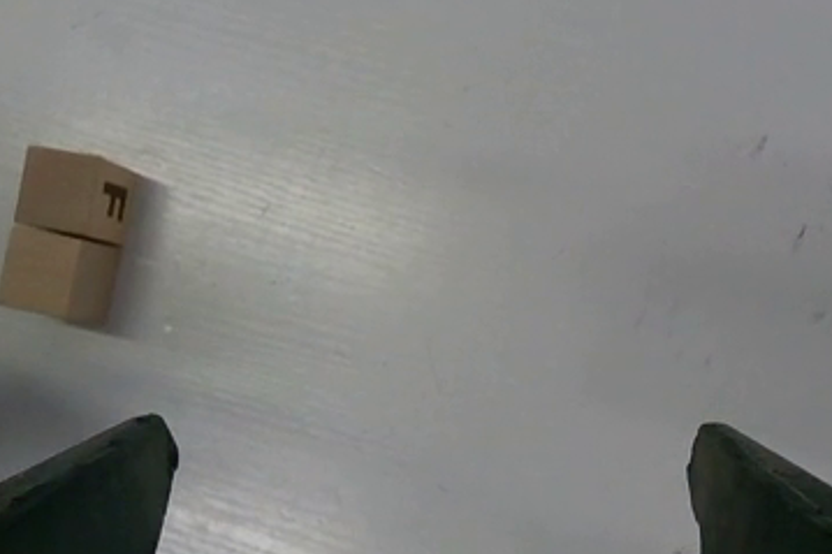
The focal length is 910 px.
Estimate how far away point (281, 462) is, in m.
0.35
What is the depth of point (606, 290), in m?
0.34
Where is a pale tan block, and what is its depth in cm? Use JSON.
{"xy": [73, 193], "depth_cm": 33.4}
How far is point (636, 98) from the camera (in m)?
0.34
